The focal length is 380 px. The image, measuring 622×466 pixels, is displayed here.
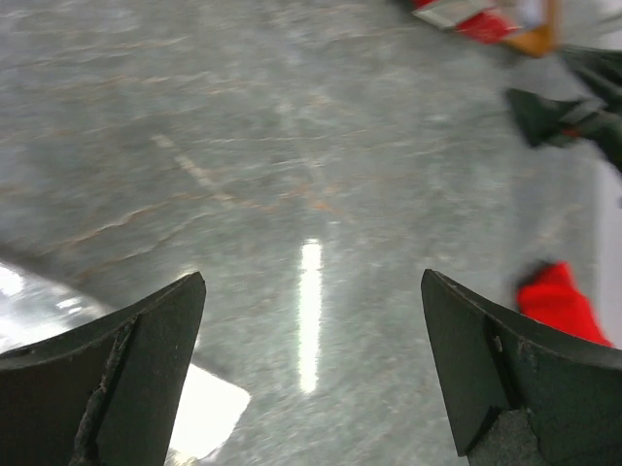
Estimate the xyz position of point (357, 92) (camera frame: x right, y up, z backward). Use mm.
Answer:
(36, 125, -335)

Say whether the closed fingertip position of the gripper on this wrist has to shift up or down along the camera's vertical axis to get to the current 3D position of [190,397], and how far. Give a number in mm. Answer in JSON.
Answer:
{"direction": "down", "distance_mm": 75}

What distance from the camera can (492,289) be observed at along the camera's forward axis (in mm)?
470

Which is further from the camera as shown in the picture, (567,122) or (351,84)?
(567,122)

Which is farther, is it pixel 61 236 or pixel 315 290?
pixel 315 290

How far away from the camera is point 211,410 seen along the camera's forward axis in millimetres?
224

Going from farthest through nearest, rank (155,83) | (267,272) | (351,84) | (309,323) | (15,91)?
(351,84) → (309,323) → (267,272) → (155,83) → (15,91)

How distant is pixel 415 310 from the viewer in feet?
1.265

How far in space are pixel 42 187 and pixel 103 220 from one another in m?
0.034

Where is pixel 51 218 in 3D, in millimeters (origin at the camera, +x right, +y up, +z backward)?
(-146, 9, -208)

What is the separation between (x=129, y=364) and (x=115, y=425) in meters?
0.013

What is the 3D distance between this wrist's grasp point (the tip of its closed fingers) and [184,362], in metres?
0.054

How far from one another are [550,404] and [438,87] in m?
0.392

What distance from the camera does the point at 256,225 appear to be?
0.921ft

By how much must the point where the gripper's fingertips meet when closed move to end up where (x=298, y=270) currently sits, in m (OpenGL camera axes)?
(-0.012, -0.010, -0.154)

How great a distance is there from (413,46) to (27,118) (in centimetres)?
33.1

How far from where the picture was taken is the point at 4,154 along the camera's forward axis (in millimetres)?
196

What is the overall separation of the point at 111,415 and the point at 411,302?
332 mm

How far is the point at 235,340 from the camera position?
0.273 meters

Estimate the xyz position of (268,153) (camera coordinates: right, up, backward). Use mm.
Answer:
(-36, 60, -286)

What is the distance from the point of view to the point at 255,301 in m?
0.281

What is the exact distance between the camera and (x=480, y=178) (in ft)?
1.477

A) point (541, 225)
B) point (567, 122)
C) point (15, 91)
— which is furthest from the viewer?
point (541, 225)

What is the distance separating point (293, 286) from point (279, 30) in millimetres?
197

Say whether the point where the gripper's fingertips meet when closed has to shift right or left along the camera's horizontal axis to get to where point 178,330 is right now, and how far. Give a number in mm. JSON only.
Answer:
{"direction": "left", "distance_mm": 43}

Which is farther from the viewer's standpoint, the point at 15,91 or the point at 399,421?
the point at 399,421

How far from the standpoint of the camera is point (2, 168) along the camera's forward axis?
0.641ft
